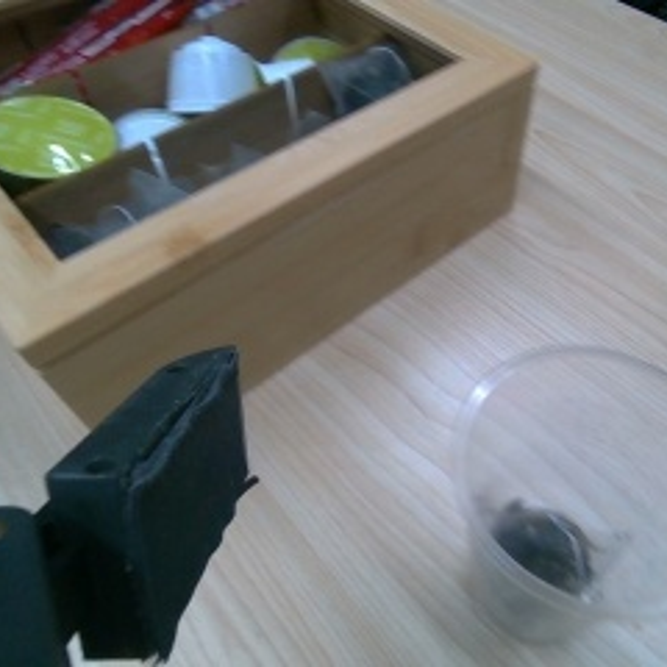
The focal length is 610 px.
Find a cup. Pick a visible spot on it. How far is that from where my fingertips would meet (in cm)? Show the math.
Where the fingertips would meet: at (466, 368), depth: about 11.2 cm
Cup: at (212, 68), depth: about 28.4 cm
Forward = object depth - fingertip depth = 28.4 - 11.2 = 17.2 cm
Right of the fingertips: about -10.6 cm
Down from the fingertips: about -13.2 cm
Straight-line distance = sqrt(forward^2 + right^2 + down^2) = sqrt(17.2^2 + (-10.6)^2 + (-13.2)^2) = 24.1 cm
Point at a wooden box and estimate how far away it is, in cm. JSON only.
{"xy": [254, 265], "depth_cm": 21.6}
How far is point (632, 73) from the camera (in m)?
0.42
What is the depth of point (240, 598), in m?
0.21
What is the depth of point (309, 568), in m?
0.22
